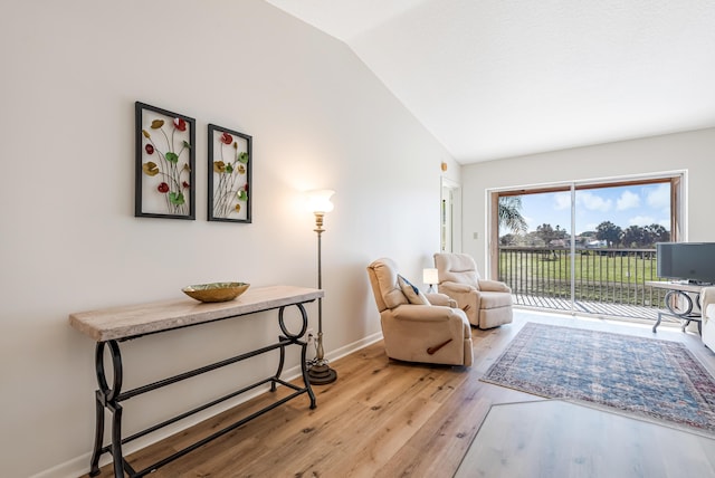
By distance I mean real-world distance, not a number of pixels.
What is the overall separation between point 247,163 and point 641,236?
540 cm

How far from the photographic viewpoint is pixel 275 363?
2.60 metres

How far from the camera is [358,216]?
136 inches

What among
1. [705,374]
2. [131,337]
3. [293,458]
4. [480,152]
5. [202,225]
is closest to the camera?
[131,337]

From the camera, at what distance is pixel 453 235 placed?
5.93 m

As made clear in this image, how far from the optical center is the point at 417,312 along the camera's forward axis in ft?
9.56

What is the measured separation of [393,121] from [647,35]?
2410mm

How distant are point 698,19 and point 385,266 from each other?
3.16 meters

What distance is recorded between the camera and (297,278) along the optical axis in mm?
2809

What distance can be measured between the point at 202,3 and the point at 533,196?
205 inches

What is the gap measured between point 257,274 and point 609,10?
342 cm

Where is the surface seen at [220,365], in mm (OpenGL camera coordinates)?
(-780, -723, -1844)

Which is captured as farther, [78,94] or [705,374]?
[705,374]

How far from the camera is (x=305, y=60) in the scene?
289 centimetres

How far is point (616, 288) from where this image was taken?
5.04m

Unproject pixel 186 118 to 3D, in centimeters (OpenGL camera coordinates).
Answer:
(-108, 75, -203)

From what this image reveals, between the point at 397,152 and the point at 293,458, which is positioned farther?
the point at 397,152

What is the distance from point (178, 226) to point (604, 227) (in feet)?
18.4

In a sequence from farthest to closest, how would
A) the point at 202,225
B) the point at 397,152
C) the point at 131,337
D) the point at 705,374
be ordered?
the point at 397,152
the point at 705,374
the point at 202,225
the point at 131,337

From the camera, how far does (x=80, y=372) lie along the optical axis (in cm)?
166

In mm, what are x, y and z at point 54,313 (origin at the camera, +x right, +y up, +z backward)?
(-1478, -362, -1576)

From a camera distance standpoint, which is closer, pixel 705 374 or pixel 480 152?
pixel 705 374

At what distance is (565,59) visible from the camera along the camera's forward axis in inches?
121
